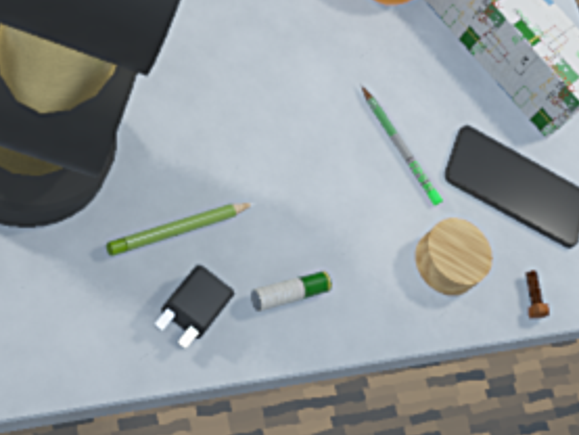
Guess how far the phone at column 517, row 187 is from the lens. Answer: The estimated depth of the phone at column 517, row 187 from the camera is 1058 mm.
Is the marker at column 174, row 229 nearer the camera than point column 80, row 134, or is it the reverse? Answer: Checking the marker at column 174, row 229 against point column 80, row 134, the one with less depth is point column 80, row 134.
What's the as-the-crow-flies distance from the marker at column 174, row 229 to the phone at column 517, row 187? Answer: The straight-line distance between the marker at column 174, row 229 and the phone at column 517, row 187 is 337 mm.
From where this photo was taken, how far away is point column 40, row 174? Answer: The estimated depth of point column 40, row 174 from the camera is 865 mm.
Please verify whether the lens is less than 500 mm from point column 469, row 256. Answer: no
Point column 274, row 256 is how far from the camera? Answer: The depth of point column 274, row 256 is 947 mm.
